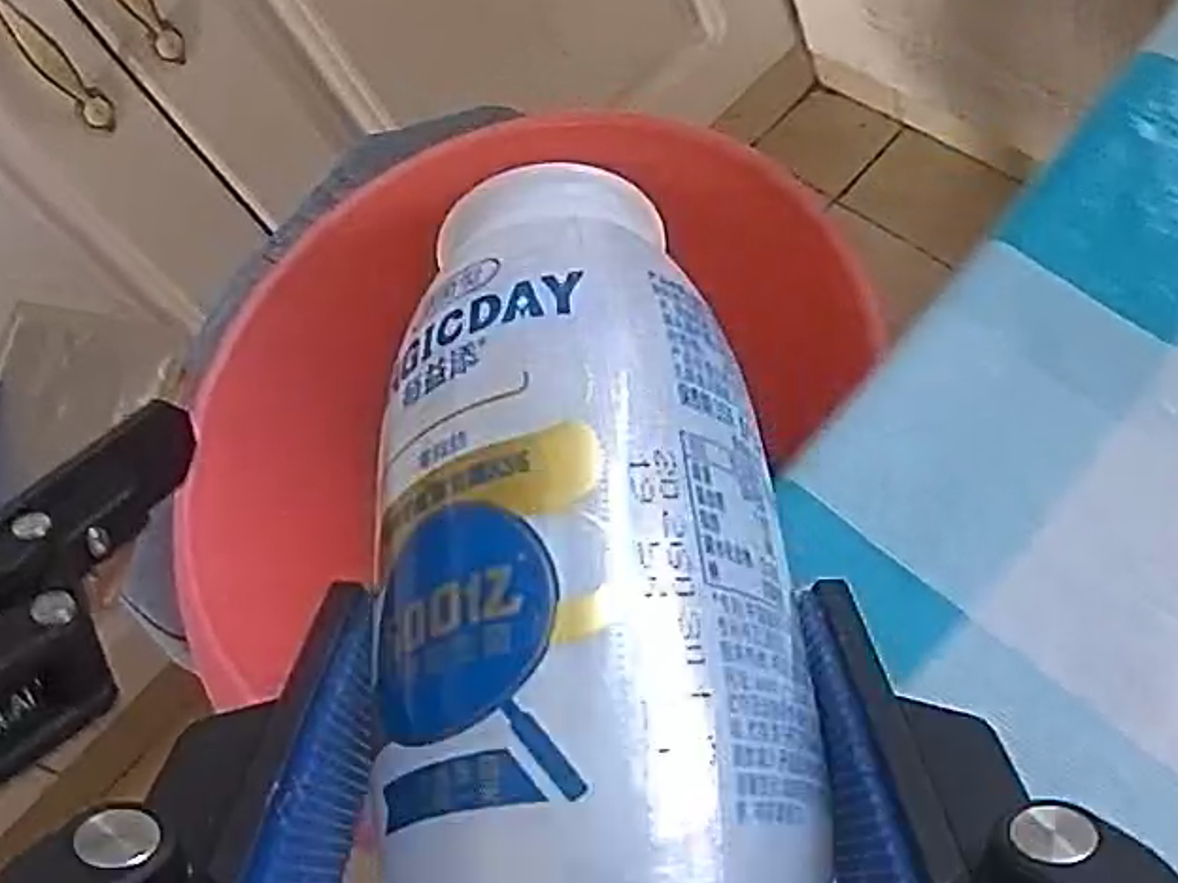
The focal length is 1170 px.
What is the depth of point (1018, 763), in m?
0.150
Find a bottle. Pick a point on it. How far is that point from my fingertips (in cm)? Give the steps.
Where the fingertips would meet: at (612, 644), depth ≈ 12.9 cm
Bottle: at (599, 782), depth ≈ 8.6 cm
Forward = object depth - fingertip depth = 8.6 - 12.9 = -4.3 cm
Right of the fingertips ≈ -0.1 cm
Down from the fingertips ≈ -0.1 cm
Straight-line distance = sqrt(forward^2 + right^2 + down^2) = sqrt((-4.3)^2 + (-0.1)^2 + (-0.1)^2) = 4.3 cm
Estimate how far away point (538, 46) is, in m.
0.748
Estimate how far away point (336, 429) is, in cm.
39.2
